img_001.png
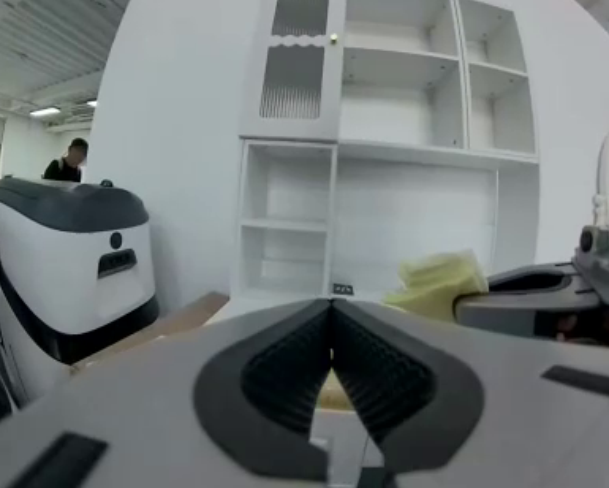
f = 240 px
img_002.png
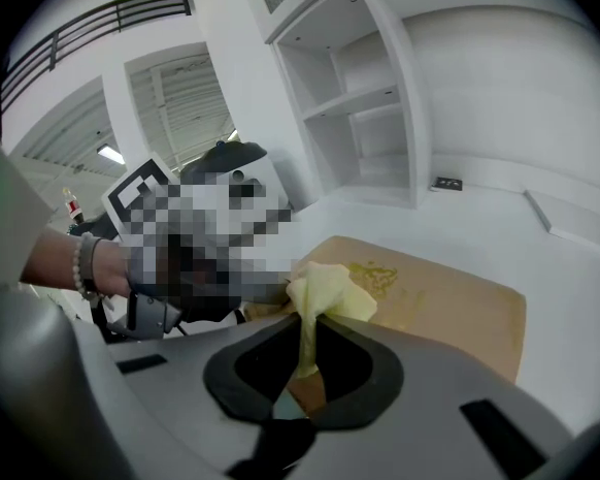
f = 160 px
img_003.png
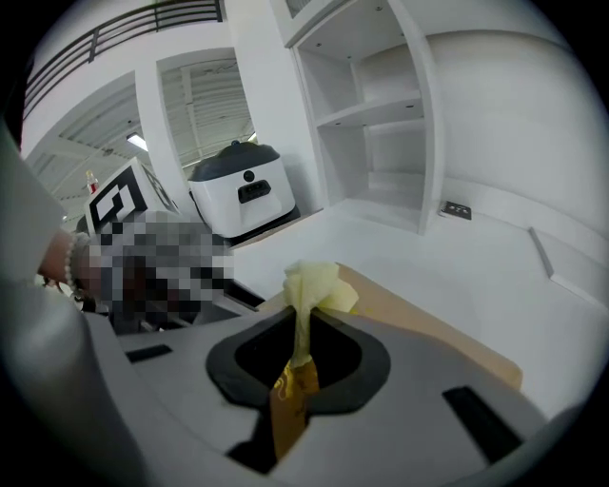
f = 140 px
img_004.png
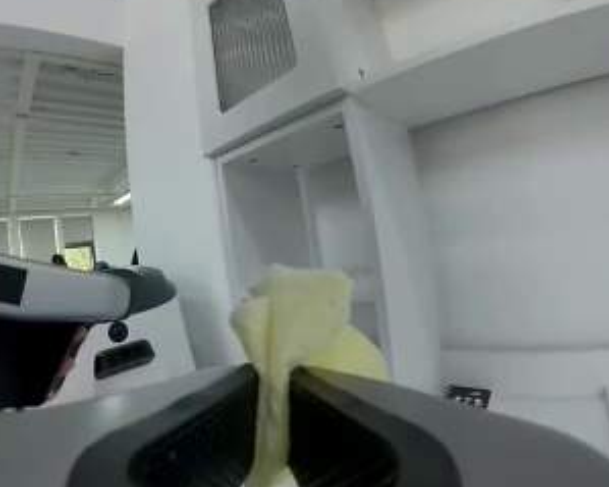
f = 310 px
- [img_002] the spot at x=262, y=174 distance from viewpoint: 0.74 m.
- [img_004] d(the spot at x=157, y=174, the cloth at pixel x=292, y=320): 1.36 m.
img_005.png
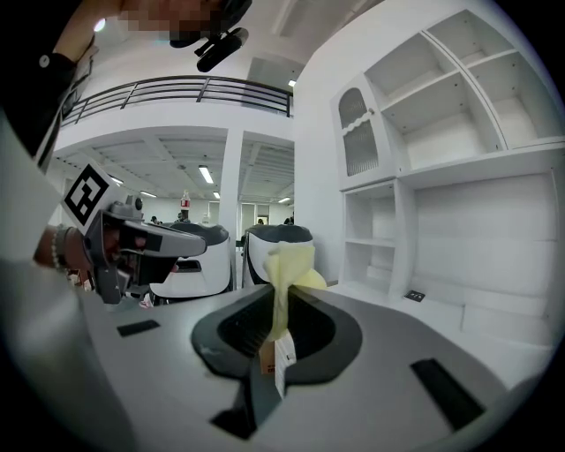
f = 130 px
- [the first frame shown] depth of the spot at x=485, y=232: 0.85 m.
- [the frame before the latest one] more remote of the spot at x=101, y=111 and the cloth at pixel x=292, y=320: The spot at x=101, y=111.
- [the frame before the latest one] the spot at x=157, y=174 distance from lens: 1.25 m.
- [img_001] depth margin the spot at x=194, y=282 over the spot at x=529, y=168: 0.49 m.
